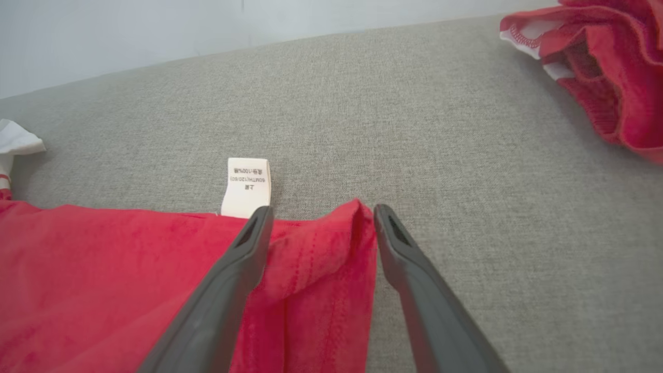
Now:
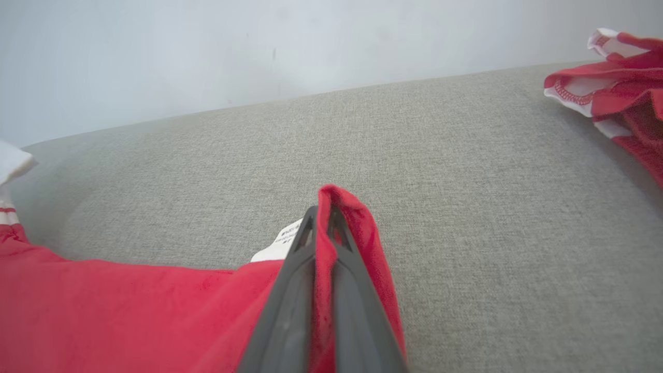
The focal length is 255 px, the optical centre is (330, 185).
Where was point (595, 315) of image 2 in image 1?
[513, 226]
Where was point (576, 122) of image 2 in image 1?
[527, 66]
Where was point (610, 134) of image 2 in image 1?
[555, 76]
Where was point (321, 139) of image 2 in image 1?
[285, 83]
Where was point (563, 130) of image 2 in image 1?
[514, 73]
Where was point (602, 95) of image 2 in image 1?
[549, 36]
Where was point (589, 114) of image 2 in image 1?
[538, 56]
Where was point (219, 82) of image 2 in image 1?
[185, 32]
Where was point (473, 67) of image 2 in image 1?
[447, 17]
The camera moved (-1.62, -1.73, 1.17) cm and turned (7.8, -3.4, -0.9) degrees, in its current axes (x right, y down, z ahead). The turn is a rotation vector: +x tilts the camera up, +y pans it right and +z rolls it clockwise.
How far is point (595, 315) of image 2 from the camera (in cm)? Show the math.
Match in image 1: (513, 226)
Lens distortion: too large to triangulate
Depth by eye ≈ 10.1 cm
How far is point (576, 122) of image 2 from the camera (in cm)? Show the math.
Match in image 1: (527, 66)
Lens distortion: too large to triangulate
Depth by eye ≈ 18.1 cm
